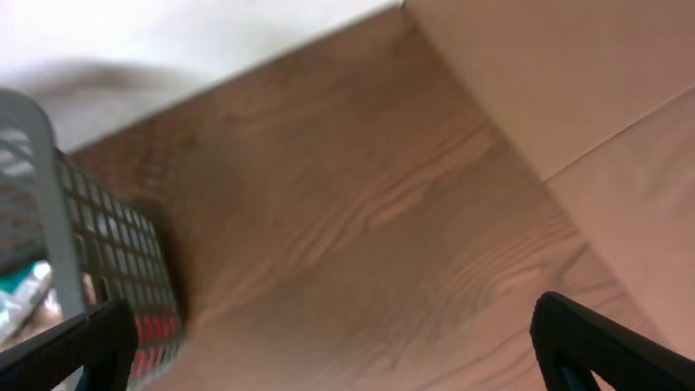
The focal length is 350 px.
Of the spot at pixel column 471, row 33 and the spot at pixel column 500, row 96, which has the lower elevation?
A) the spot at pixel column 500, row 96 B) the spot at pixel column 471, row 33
A)
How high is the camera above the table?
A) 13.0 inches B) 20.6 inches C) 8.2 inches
B)
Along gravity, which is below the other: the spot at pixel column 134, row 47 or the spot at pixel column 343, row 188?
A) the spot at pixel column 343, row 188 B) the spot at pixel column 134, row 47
A)
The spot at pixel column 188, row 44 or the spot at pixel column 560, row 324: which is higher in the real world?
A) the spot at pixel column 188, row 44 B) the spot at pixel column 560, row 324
B)
